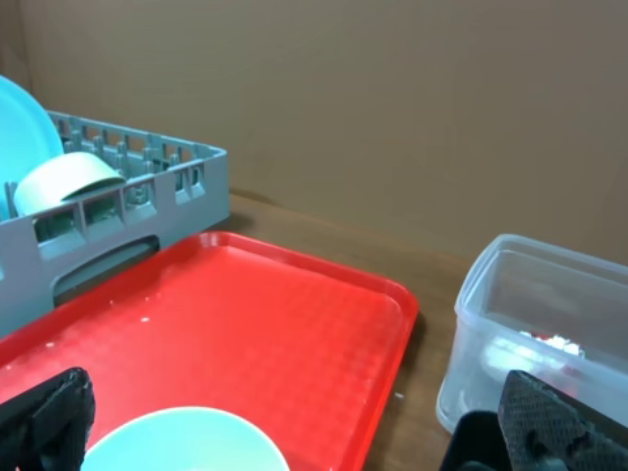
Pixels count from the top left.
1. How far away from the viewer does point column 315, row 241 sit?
612 millimetres
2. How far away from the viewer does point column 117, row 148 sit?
694 millimetres
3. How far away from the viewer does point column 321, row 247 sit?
596 millimetres
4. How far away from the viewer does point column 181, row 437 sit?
254 millimetres
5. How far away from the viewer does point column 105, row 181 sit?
425 millimetres
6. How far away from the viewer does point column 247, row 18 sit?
627 millimetres
